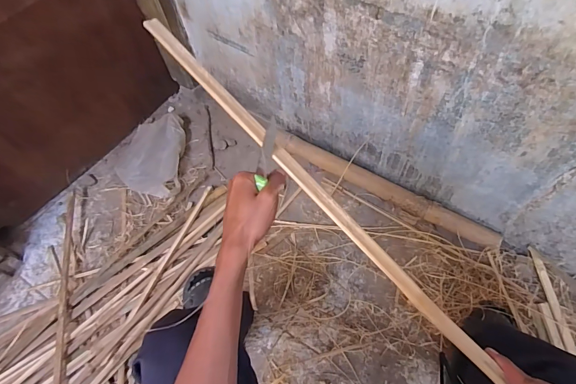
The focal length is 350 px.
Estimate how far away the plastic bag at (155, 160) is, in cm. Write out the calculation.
Edges: (164, 114), (164, 199)
Real size ≈ 30.3 cm
Apparent size = 199 - 114 = 85 px
Depth = focal length * real size / apparent size = 350 * 30.3 / 85 = 124.8 cm
